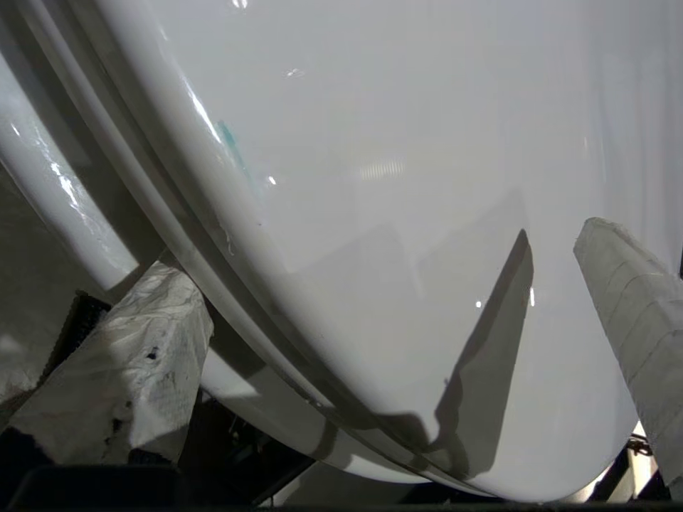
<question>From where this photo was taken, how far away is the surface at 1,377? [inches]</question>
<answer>17 in</answer>
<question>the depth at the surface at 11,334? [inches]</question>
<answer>18 in</answer>
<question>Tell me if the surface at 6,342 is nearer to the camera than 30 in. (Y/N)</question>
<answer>Y</answer>
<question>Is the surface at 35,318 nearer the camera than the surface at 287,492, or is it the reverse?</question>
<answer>the surface at 287,492</answer>
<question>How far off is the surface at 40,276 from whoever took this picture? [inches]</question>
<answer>18 in</answer>
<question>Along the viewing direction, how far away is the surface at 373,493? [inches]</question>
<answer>16 in</answer>
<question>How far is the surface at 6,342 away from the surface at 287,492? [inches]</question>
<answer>12 in</answer>
